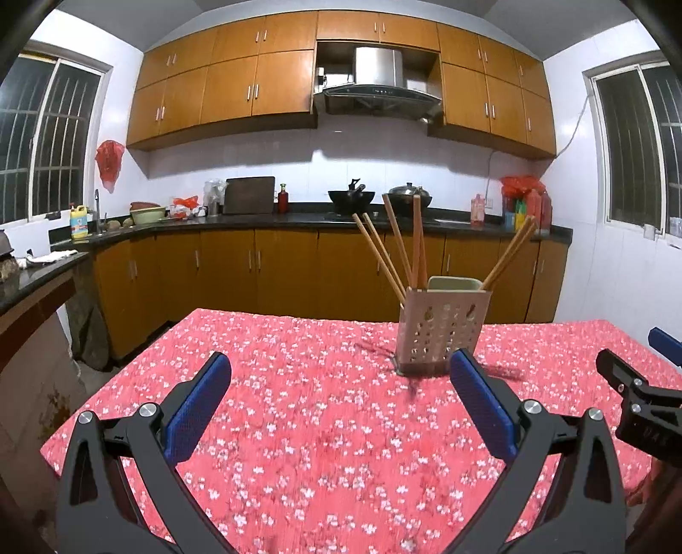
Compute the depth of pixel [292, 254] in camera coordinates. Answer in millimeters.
Around 1527 mm.
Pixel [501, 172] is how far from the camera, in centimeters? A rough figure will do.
Maybe 191 cm.
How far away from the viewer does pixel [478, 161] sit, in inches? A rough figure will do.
It's about 75 in away.
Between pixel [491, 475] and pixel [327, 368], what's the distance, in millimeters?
290 mm or so.
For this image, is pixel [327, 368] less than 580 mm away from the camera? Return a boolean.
true
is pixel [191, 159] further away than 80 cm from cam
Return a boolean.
true
